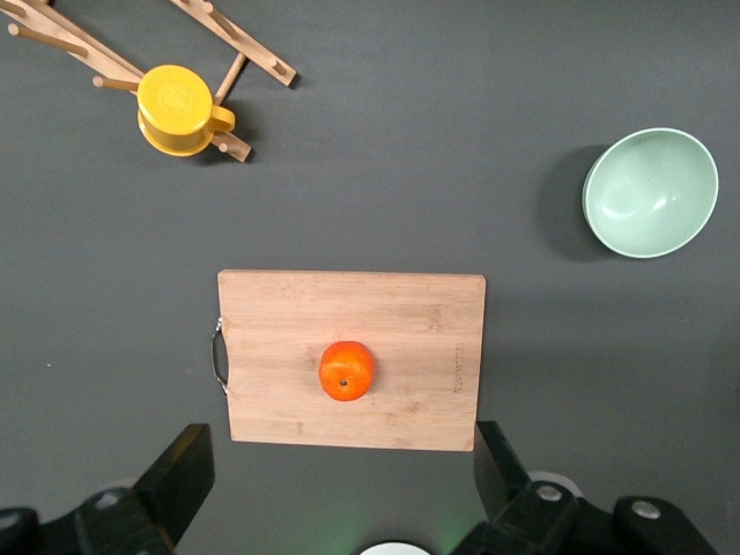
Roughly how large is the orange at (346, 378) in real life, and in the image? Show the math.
True size ≈ 6.9 cm
Endpoints: (346, 341), (346, 400)
Size in the image = 400 − 341 = 59 px
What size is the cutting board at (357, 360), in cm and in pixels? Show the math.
True size ≈ 32.3 cm
Endpoints: (228, 357), (479, 363)
Size in the image = √((479 − 228)² + (363 − 357)²) = 251 px
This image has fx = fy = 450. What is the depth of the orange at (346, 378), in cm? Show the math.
Depth = focal length × true size ÷ size in the image = 450 × 6.9 ÷ 59 = 52.6 cm
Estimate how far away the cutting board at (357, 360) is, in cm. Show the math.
Depth = focal length × true size ÷ size in the image = 450 × 32.3 ÷ 251 = 57.9 cm
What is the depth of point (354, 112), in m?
0.516
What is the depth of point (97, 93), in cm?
52.7
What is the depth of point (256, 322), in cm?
57.0
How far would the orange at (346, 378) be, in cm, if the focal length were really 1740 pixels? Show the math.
Depth = focal length × true size ÷ size in the image = 1740 × 6.9 ÷ 59 = 203.5 cm
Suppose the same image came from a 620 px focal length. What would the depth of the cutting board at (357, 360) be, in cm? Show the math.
Depth = focal length × true size ÷ size in the image = 620 × 32.3 ÷ 251 = 79.8 cm
